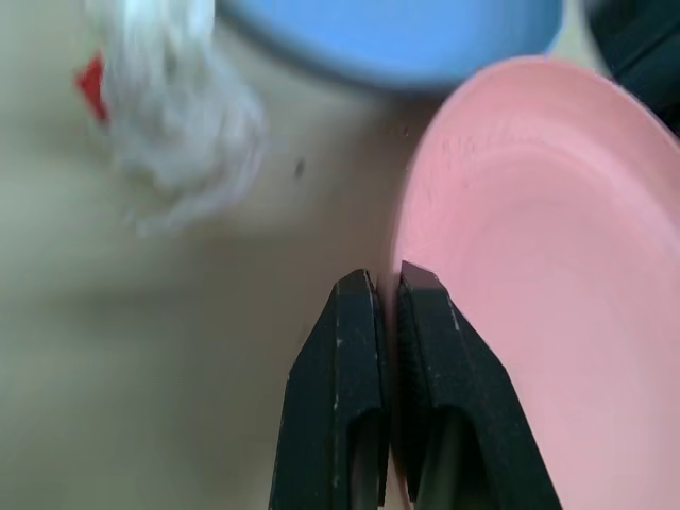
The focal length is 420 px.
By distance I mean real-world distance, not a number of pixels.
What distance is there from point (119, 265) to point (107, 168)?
0.032m

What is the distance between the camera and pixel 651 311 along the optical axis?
0.173 m

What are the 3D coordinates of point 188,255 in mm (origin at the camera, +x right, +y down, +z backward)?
(-44, 0, -125)

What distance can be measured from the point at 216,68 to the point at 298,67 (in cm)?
4.6

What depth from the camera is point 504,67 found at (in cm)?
13.5

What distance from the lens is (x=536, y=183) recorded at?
0.159 metres

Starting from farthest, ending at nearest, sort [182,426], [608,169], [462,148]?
[608,169] > [462,148] > [182,426]

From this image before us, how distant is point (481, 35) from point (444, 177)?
109 millimetres

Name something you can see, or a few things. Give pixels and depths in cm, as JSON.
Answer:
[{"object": "salmon pink plate", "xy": [531, 267], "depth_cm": 14.4}]

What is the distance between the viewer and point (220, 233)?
0.130 metres

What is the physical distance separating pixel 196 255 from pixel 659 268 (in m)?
0.191

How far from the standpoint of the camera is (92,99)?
120 mm

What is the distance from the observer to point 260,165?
0.141 meters

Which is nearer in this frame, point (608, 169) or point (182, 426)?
point (182, 426)

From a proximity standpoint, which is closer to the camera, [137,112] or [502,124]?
[137,112]

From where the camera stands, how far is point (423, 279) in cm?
8.2

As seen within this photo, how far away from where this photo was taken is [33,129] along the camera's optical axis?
0.123 meters

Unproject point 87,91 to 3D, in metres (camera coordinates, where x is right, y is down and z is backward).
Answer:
(-0.072, -0.047, -0.119)
